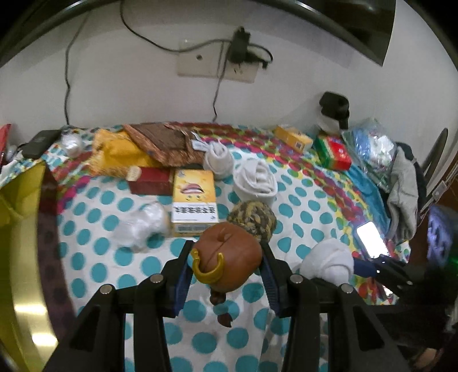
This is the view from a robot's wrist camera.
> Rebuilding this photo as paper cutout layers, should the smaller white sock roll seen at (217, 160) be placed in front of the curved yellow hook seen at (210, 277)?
no
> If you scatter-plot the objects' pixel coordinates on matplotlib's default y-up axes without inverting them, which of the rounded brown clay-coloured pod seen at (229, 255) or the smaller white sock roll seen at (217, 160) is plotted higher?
the rounded brown clay-coloured pod
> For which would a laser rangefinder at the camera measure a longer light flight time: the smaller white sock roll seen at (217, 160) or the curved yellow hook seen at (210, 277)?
the smaller white sock roll
